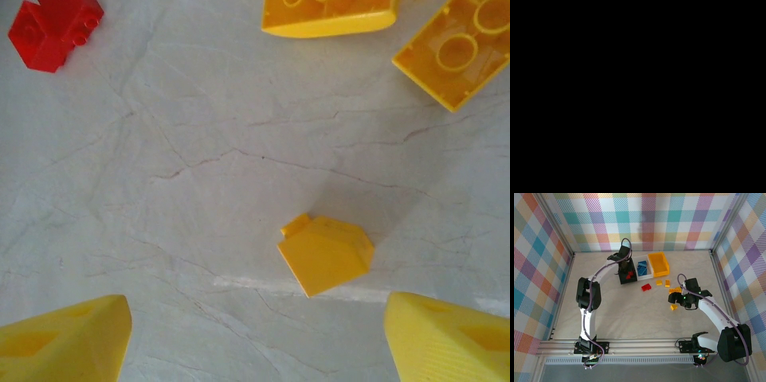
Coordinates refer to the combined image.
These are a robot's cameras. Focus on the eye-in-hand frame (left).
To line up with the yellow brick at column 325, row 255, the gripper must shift right.
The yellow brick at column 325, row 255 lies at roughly 13.8 centimetres from the camera.
